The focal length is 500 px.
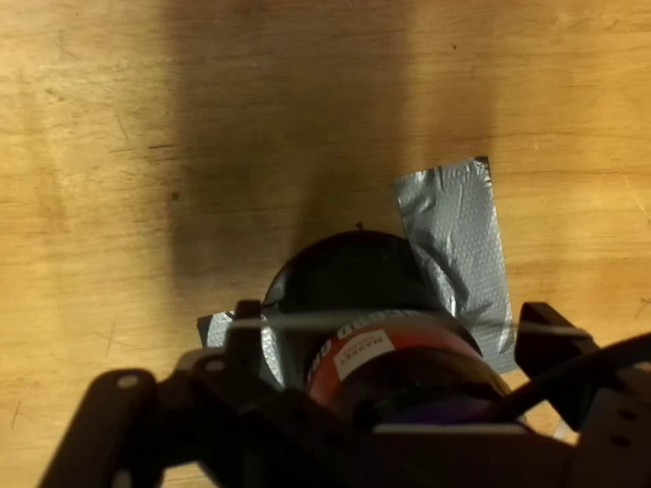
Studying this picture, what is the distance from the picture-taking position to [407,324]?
7.01 inches

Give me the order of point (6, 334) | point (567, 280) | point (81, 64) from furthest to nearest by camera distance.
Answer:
point (567, 280) → point (6, 334) → point (81, 64)

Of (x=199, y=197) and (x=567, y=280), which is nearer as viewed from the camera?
(x=199, y=197)

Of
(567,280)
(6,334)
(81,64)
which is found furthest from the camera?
(567,280)

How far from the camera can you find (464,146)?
0.251 meters

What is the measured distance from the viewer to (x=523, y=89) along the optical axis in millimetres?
248

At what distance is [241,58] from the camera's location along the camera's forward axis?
0.225 m

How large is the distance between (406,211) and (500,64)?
82 mm

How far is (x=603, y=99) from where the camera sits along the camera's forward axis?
0.836 ft

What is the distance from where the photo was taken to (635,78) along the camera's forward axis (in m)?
0.254

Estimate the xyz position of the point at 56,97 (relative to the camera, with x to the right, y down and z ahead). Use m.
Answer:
(-0.121, -0.066, 0.218)

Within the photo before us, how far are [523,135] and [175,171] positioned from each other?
0.172 meters

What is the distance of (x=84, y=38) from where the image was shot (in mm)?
214

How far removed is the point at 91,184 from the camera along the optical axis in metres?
0.230

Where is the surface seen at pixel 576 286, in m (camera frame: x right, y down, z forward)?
(0.137, 0.023, 0.282)

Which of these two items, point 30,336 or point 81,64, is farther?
point 30,336

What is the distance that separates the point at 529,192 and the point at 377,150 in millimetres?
83

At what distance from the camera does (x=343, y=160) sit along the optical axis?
24.4cm

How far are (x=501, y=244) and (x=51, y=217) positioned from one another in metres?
0.227

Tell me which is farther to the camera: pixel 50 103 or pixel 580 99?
pixel 580 99

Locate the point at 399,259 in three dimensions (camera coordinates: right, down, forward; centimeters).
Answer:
(3.6, 0.8, 25.0)

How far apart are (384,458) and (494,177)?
0.674 feet

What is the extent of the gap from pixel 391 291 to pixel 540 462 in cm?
12.8
